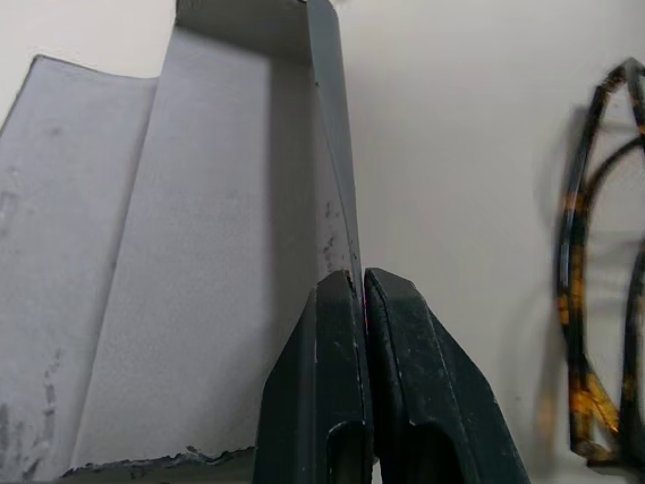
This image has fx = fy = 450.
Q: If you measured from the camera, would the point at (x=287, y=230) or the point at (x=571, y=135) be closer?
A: the point at (x=287, y=230)
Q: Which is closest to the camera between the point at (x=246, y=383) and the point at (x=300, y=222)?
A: the point at (x=246, y=383)
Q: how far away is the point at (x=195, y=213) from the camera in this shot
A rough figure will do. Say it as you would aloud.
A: twelve centimetres
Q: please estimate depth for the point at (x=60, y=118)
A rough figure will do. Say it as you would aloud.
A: fifteen centimetres
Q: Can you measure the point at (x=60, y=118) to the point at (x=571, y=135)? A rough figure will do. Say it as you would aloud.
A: seventeen centimetres
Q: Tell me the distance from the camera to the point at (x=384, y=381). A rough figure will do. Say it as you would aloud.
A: seven centimetres
